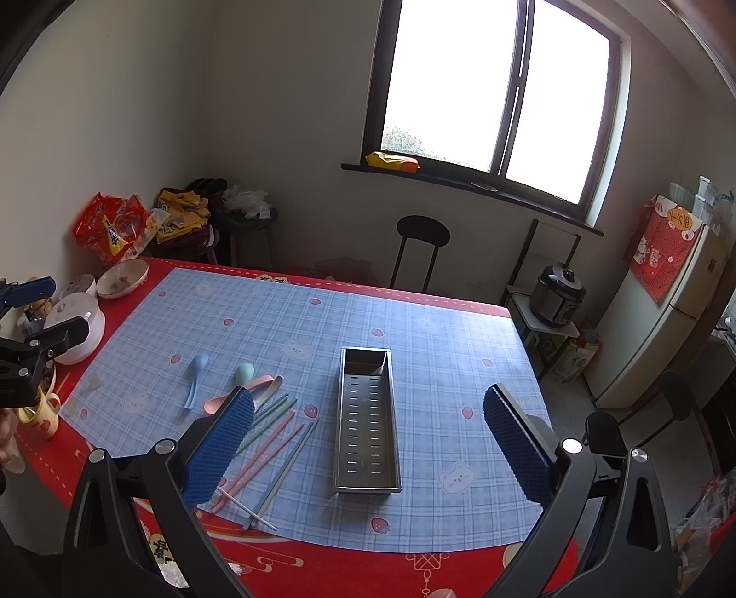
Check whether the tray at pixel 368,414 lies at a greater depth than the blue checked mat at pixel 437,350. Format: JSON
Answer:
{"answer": false}
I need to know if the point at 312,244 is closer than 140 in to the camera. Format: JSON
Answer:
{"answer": true}
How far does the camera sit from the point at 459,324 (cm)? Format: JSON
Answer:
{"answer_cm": 70.9}
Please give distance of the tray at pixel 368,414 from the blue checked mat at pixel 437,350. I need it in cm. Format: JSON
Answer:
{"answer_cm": 23.8}
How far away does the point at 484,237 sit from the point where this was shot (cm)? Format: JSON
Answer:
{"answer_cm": 140.5}
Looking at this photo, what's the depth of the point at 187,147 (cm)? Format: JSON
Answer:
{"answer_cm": 101.7}
